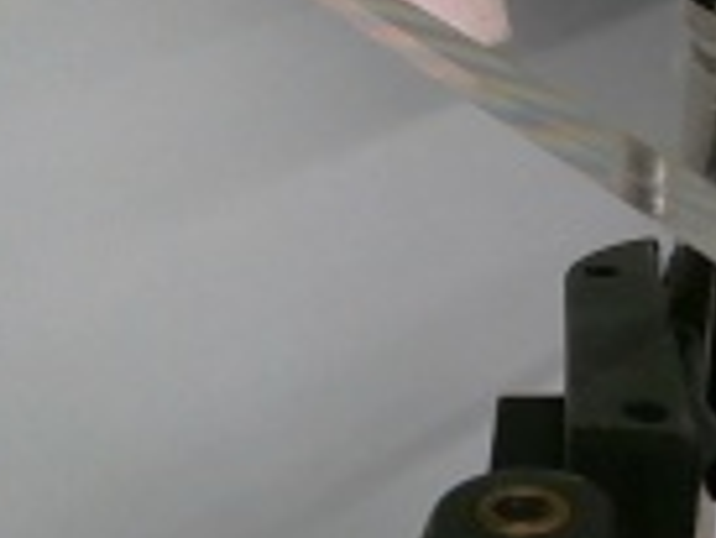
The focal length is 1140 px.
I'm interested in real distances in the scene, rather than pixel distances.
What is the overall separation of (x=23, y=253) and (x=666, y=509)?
12.4cm

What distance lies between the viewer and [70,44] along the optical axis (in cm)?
20.5

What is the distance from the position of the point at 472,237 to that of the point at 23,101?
0.241 feet

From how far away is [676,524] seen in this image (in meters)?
0.077

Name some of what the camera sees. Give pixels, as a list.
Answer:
- metal post (713, 107)

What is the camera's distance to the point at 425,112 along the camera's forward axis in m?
0.203

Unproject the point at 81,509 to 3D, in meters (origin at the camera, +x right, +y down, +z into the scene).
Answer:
(-0.034, 0.031, 0.155)

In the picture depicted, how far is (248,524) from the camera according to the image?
0.508 ft

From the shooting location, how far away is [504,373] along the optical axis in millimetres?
171

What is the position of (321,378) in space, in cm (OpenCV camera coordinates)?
(-0.4, 1.6, 16.9)

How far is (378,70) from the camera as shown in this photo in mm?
208

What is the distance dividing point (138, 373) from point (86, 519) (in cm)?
2.3

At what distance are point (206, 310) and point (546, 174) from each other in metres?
0.062

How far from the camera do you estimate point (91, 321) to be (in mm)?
173

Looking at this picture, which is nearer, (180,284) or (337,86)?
(180,284)

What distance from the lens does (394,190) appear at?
0.629 feet
